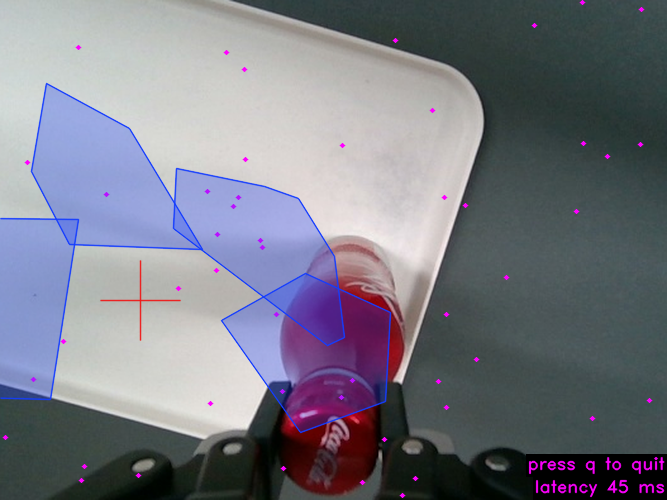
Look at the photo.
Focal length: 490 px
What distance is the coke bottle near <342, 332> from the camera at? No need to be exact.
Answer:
17 centimetres
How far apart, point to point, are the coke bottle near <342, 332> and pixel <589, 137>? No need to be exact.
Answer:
21 centimetres
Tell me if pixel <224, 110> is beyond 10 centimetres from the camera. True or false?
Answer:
true
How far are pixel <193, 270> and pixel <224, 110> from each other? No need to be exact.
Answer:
10 centimetres
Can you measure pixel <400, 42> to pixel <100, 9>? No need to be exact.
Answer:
17 centimetres
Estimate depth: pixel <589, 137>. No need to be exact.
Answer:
28 centimetres
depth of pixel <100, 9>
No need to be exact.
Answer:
28 centimetres
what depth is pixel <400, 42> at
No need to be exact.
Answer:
28 centimetres
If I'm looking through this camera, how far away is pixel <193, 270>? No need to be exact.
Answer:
31 centimetres
